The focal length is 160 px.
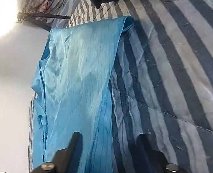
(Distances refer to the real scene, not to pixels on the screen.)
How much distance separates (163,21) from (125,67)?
0.226ft

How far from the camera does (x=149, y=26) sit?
15.7 cm

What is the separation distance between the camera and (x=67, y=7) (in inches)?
26.00

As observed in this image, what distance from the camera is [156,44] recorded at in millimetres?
146

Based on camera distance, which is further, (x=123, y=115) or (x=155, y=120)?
(x=123, y=115)

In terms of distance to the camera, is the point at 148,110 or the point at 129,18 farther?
the point at 129,18

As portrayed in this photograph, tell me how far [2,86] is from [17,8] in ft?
1.566

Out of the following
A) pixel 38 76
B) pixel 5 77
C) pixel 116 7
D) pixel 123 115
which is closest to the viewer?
pixel 123 115

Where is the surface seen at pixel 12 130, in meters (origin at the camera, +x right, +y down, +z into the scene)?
(-0.473, 0.217, 0.690)

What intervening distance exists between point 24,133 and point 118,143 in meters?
0.727

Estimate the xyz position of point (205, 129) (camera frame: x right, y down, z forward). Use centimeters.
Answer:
(6.6, 2.8, 9.0)

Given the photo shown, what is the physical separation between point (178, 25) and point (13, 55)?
3.372ft

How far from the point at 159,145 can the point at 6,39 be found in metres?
1.139

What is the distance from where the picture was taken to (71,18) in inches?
19.47

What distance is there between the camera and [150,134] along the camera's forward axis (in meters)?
0.130

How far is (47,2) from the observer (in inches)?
38.54

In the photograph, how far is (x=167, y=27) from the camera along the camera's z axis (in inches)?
5.34

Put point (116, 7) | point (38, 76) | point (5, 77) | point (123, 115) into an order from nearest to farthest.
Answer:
point (123, 115) → point (116, 7) → point (38, 76) → point (5, 77)

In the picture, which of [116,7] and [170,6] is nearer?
[170,6]

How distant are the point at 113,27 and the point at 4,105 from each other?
79.1 centimetres

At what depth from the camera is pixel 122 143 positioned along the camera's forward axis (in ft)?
0.522

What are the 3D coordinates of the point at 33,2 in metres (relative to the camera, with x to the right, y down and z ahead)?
(-0.521, -0.608, 0.956)

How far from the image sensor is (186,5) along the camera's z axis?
0.387 ft
